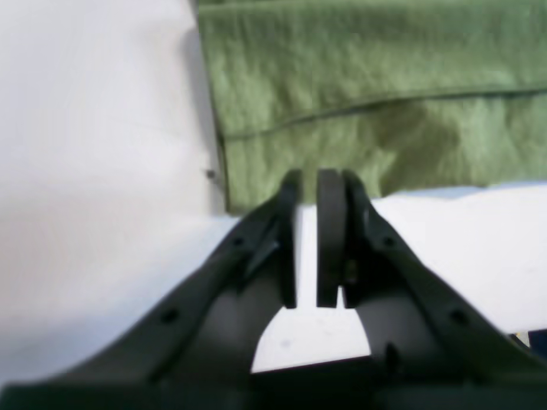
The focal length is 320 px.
1. As seen in the photo, which lies farther from the camera: the spot at (13, 361) or the spot at (517, 318)?
The spot at (13, 361)
2. I want to know how far the spot at (487, 41) is from the camera.
13.2 cm
3. Which has the larger depth value, the spot at (143, 234) or the spot at (424, 165)?
The spot at (143, 234)
4. From the camera, how far is the spot at (17, 43)?
17.1 cm
5. Does the spot at (153, 147) lie beyond 20 cm of the camera? Answer yes or no.
No
